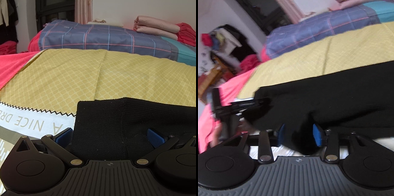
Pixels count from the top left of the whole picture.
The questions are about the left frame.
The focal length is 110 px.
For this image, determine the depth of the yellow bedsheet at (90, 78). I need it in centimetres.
Around 22.8 cm.
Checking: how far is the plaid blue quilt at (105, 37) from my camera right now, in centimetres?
Around 69.8 cm.
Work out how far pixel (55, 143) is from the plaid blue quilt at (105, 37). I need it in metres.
Around 0.768 m.
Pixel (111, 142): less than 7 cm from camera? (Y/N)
N.
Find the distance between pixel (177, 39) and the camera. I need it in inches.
Around 35.0 in.
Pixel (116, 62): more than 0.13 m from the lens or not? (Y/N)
Y.
